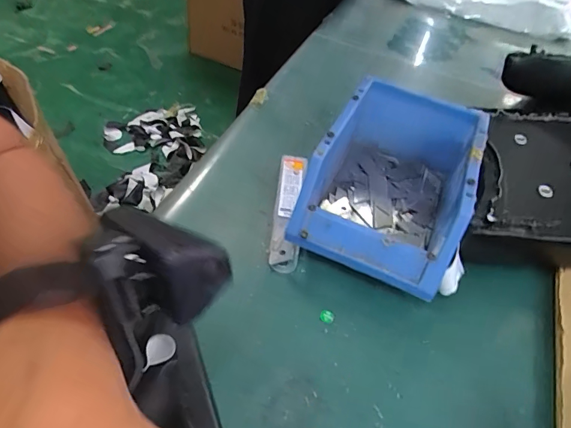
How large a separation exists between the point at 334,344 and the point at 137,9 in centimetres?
218.7

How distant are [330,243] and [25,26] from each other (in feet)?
7.253

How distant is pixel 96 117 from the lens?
1575 mm

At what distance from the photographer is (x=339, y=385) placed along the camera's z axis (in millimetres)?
274

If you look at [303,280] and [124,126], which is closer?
[303,280]

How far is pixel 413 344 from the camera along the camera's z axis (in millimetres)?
300

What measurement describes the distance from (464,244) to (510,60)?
0.786ft

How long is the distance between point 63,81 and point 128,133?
1.504 ft

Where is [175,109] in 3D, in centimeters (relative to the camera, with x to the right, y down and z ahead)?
(-39.9, -37.9, 152.9)

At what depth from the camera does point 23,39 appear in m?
1.841

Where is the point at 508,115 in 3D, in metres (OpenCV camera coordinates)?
(0.217, -0.095, 0.410)

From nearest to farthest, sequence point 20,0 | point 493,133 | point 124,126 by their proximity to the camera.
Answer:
point 493,133, point 124,126, point 20,0

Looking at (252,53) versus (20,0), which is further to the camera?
(20,0)

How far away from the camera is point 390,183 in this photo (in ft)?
1.328

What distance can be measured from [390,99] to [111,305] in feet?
1.017

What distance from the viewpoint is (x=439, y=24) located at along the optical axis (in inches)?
28.31

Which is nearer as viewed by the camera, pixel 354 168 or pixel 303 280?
pixel 303 280

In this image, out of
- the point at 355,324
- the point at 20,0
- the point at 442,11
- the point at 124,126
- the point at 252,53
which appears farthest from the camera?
the point at 20,0

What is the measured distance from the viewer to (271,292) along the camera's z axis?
320 mm

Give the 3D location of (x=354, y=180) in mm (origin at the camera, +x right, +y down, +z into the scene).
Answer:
(66, -32, 399)

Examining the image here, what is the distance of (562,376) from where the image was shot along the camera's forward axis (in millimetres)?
288

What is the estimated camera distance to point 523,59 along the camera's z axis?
43.8cm

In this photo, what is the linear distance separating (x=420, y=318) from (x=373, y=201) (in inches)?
4.48
